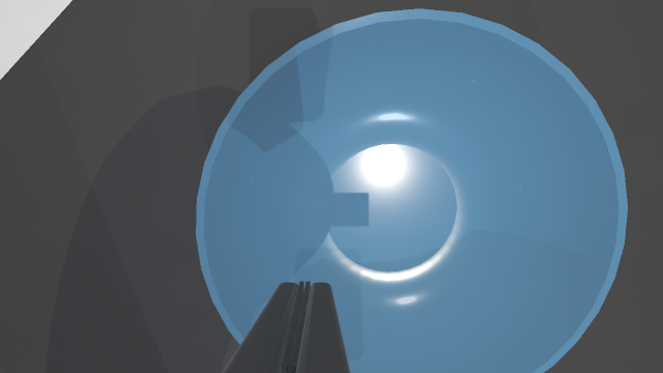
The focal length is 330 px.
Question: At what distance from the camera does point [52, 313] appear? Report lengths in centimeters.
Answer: The depth is 18.2 cm.

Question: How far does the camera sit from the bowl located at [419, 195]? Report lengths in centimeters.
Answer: Maybe 16.0 cm.

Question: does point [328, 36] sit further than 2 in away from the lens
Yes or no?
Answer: Yes

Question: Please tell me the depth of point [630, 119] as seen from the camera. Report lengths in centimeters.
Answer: Maybe 15.5 cm.

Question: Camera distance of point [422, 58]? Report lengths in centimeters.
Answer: Close to 12.6 cm.

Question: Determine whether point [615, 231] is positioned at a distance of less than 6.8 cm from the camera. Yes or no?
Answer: No

